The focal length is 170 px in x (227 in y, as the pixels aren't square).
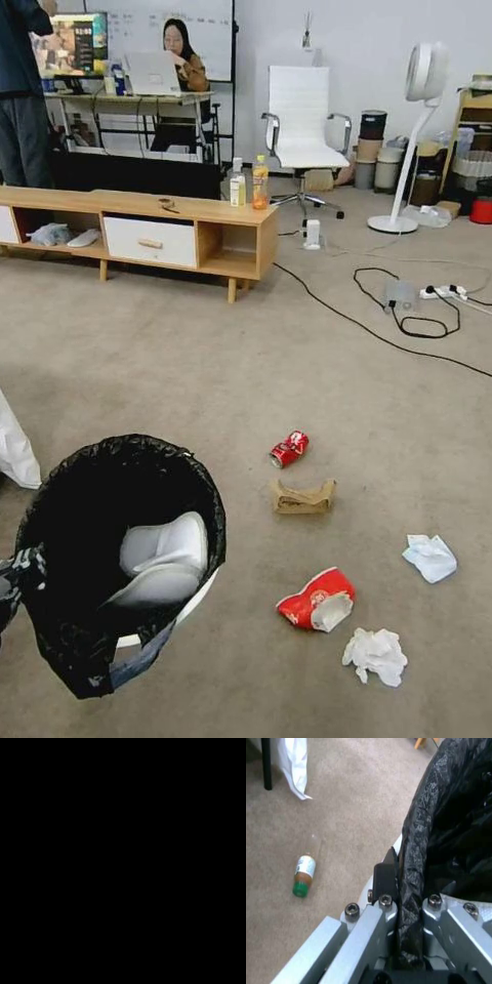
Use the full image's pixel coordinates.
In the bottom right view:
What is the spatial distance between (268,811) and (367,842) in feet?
1.194

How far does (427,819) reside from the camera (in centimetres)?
10.4

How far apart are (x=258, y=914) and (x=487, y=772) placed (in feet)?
1.739

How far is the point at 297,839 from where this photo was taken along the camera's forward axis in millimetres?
601

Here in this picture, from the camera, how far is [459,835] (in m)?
0.177

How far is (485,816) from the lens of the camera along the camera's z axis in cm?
16.6

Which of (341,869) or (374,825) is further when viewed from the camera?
(374,825)

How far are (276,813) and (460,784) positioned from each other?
0.626 m

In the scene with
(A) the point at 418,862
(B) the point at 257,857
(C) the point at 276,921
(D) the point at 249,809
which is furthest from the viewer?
(D) the point at 249,809

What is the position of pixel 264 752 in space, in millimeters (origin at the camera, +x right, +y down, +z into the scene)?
(-345, -269, 583)

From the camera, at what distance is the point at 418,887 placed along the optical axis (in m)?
0.095

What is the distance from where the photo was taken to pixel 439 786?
11.0 cm

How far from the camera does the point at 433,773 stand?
111mm

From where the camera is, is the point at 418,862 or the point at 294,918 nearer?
the point at 418,862

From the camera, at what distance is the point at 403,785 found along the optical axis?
107.7 cm

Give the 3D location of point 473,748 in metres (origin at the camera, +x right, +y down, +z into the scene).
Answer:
(0.083, -0.067, 0.125)

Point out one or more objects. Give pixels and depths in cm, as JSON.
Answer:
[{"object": "small bottle", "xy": [303, 875], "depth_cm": 49.8}]

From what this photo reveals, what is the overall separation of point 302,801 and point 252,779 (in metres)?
0.172
